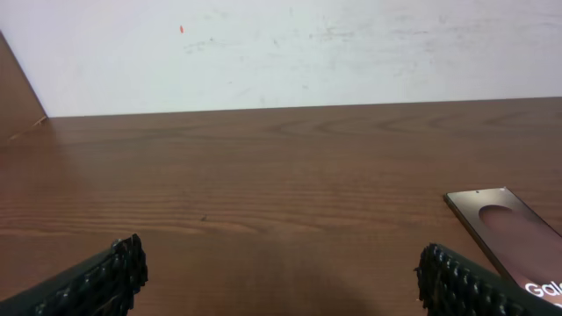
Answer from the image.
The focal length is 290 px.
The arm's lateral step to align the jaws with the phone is 23.3 cm to the right.
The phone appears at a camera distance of 27.7 cm.
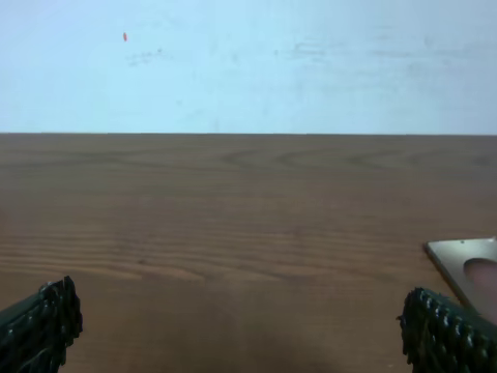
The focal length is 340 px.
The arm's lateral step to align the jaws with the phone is 22.5 cm to the right.
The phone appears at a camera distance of 29.5 cm.
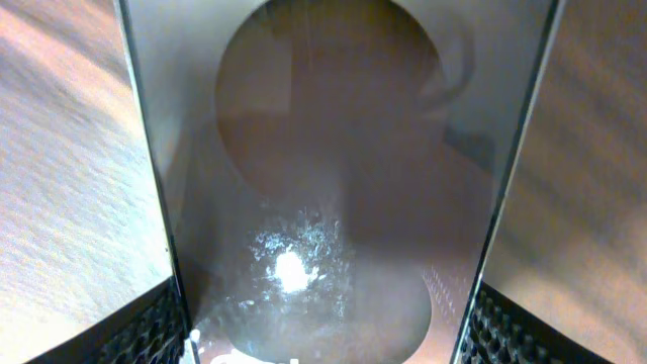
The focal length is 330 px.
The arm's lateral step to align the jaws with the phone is 0.3 cm to the right.
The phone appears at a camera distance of 7.5 cm.
